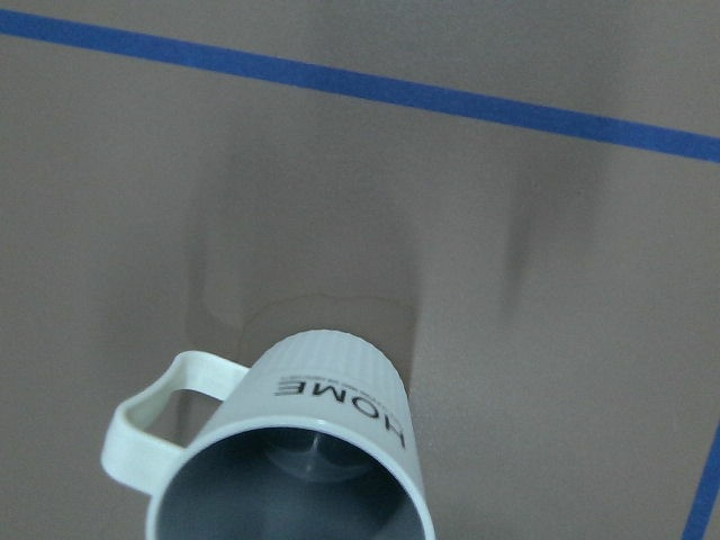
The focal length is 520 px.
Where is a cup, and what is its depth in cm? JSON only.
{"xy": [306, 452], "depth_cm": 24.3}
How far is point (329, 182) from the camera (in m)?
0.227
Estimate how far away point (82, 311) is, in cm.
24.2
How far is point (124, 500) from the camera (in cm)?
25.8
